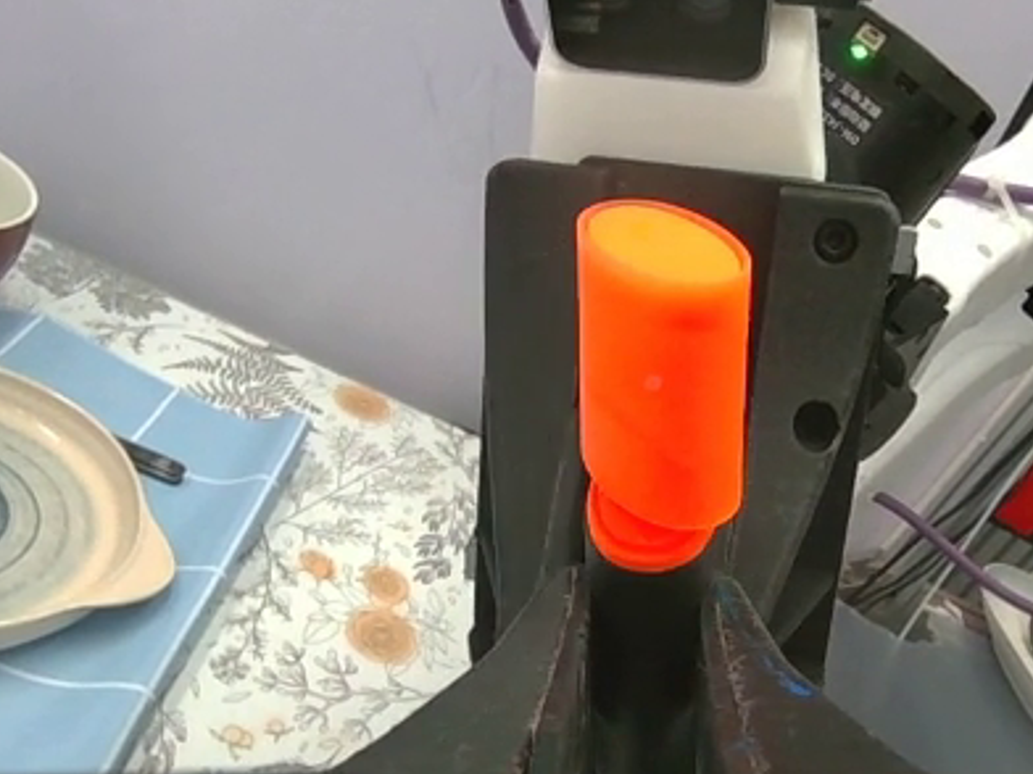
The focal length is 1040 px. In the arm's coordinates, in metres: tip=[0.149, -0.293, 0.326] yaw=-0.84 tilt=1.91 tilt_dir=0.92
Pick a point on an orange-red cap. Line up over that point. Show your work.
Orange-red cap: at (660, 275)
Where the gripper would land: below the image
Gap right in the image ≈ -0.024 m
Gap up in the image ≈ -0.020 m (measured parallel to the ground, though from here the point appears above the landing spot)
Image right, in the arm's axes = (cos(yaw), sin(yaw)) = (cos(-0.84), sin(-0.84)) = (0.667, -0.745)
Image up, in the arm's axes = (-sin(yaw), cos(yaw)) = (0.745, 0.667)
Move = gap right × image right + gap up × image up = -0.024 × (0.667, -0.745) + (-0.020) × (0.745, 0.667) = (-0.031, 0.005) m
Goal = tip + move = (0.149, -0.293) + (-0.031, 0.005) = (0.118, -0.288) m
Length of the move = √((-0.031)² + 0.005²) = 0.031 m
Lined up before moving (within 0.02 m)? 0.031 ≥ 0.02, so no
